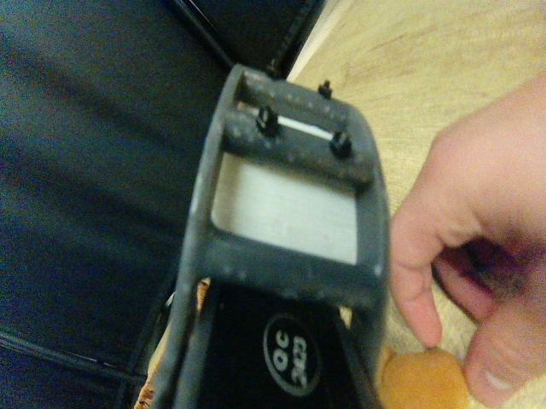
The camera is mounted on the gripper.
**How much distance separates the camera from point <272, 24>?**
62.5 centimeters

